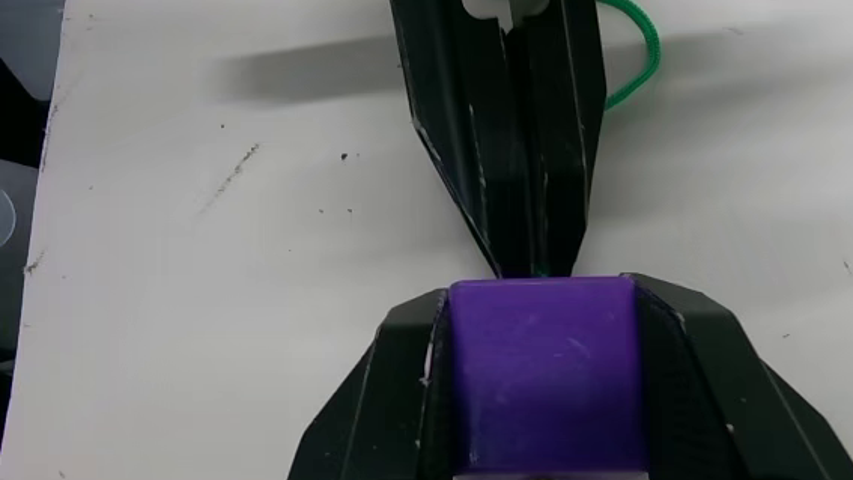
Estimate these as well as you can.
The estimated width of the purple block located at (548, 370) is 2.6 cm.
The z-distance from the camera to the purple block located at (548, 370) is 8.2 cm.
